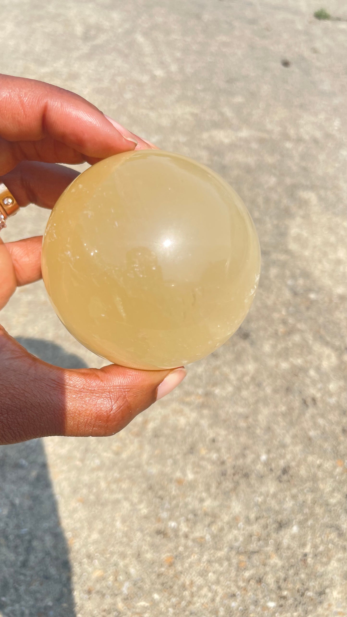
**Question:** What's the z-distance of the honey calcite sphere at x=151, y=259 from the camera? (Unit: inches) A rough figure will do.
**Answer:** approximately 8 in

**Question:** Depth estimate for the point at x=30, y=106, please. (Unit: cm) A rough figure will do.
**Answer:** approximately 25 cm

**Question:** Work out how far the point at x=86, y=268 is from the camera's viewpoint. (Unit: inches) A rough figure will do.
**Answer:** approximately 8 in

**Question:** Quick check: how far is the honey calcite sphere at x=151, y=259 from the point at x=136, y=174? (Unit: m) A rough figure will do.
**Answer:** approximately 0.03 m

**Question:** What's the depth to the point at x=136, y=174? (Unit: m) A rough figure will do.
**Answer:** approximately 0.21 m

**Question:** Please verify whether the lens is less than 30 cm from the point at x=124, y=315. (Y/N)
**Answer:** Y

